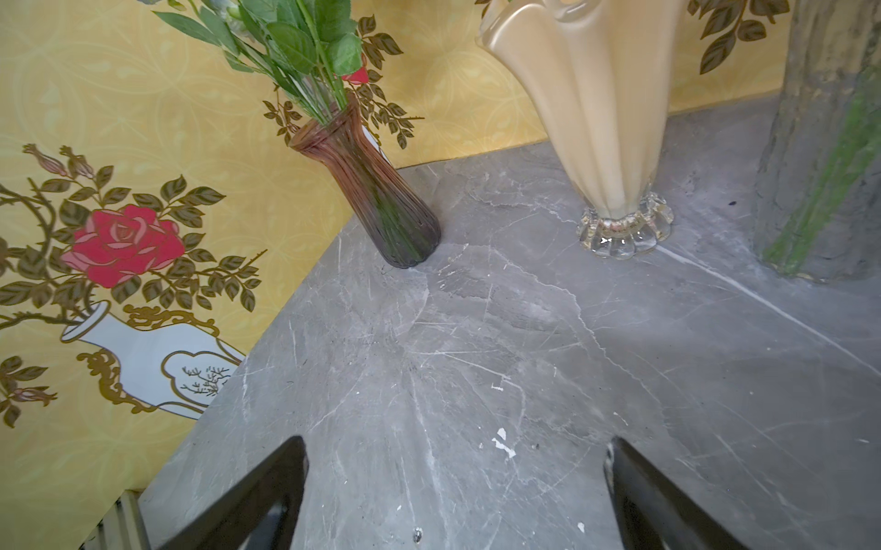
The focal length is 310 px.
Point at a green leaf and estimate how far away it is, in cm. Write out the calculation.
Pixel: (292, 46)
Opposite edges: (280, 61), (299, 30)
Apparent size = sqrt((299 - 280)^2 + (61 - 30)^2) = 36 px
Real size: about 3.4 cm
Distance = focal length * real size / apparent size = 310 * 3.4 / 36 = 29.3 cm
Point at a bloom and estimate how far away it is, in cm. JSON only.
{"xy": [126, 243], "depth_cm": 47.5}
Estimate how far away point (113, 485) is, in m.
0.482
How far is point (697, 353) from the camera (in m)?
0.239
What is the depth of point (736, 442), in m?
0.200
